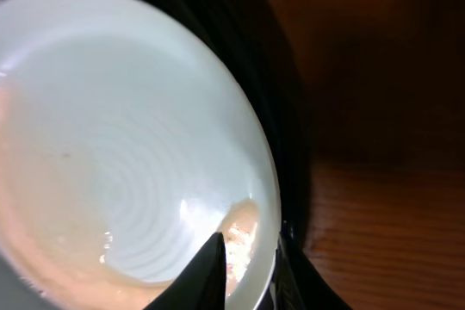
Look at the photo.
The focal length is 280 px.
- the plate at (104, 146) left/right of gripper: Left
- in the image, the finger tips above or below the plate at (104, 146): Below
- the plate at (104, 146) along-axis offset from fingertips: 2.6 in
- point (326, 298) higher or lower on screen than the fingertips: Lower
